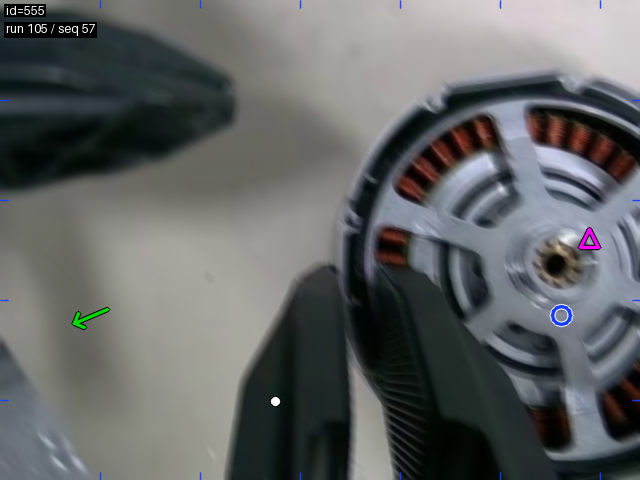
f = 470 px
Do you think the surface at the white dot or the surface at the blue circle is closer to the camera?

the surface at the white dot

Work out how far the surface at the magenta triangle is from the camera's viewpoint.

9.3 centimetres

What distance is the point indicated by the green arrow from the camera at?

12.9 centimetres

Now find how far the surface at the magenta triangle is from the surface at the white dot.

6.9 centimetres

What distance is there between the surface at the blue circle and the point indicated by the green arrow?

12.1 centimetres

